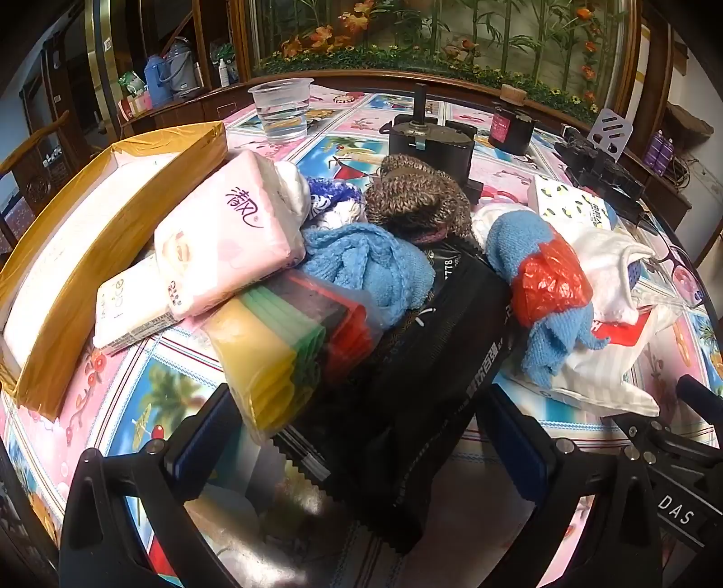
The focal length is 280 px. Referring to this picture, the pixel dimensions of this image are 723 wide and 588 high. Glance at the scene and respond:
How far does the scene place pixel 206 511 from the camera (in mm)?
78

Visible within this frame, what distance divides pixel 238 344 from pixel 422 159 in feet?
0.487

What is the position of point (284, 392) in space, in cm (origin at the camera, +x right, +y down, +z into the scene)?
(-2.0, 2.3, 6.9)

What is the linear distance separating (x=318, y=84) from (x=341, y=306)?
1.351 metres

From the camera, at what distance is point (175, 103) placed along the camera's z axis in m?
0.945

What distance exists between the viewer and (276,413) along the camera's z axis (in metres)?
0.068

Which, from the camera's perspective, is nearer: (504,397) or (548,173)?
(504,397)

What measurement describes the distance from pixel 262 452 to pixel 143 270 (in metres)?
0.122

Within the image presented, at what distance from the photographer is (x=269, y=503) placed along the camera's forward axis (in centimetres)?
8.5

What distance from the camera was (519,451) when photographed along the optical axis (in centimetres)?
6.8

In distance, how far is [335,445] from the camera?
77mm

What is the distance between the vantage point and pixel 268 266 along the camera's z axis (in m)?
0.103

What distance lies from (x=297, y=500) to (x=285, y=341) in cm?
6.8

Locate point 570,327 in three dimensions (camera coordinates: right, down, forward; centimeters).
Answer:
(7.9, 0.9, 8.3)

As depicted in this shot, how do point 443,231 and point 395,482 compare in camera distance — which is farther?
point 443,231

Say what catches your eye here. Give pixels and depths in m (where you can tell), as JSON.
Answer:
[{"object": "yellow box", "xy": [68, 290]}, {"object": "black bag", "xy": [420, 362], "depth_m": 0.088}, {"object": "pink tissue pack", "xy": [226, 235], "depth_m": 0.103}]

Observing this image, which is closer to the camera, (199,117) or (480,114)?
(480,114)

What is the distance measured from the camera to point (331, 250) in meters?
0.113
